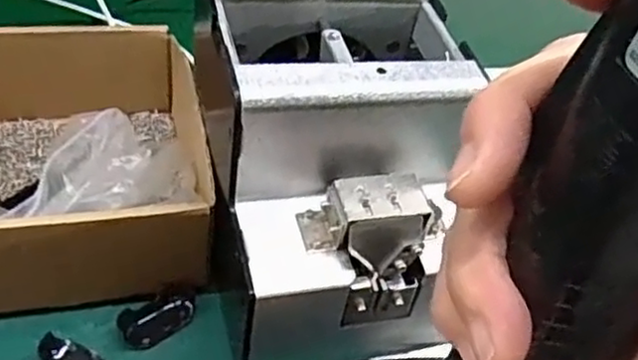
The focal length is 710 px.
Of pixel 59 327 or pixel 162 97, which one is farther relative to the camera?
pixel 162 97

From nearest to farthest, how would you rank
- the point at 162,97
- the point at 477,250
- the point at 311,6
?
the point at 477,250, the point at 311,6, the point at 162,97

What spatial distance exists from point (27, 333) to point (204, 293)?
9.4cm

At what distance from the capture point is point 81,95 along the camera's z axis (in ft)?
1.644

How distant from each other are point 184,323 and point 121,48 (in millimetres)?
196

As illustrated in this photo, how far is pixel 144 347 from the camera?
1.261ft

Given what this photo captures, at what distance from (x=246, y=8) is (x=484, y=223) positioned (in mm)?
247

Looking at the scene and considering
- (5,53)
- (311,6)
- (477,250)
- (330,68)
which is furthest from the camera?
(5,53)

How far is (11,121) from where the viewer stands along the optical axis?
1.612 feet

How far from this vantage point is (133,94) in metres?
0.510

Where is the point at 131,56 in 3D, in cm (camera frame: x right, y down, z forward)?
(-12.5, -8.3, 48.5)

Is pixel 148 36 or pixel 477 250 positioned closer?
pixel 477 250

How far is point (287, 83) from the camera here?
0.320 m

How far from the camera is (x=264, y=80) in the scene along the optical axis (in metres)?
0.319

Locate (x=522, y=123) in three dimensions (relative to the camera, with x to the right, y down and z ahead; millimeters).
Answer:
(44, -12, 152)

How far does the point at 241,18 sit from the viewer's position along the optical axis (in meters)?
0.376

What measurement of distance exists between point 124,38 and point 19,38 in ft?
0.207

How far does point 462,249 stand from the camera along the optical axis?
16.2cm

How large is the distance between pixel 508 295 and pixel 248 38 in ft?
0.881

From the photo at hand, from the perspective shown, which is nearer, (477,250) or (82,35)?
(477,250)

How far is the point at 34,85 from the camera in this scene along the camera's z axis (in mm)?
488

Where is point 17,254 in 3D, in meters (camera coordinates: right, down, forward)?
(-0.149, 0.037, 0.357)

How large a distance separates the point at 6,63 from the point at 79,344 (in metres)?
0.201
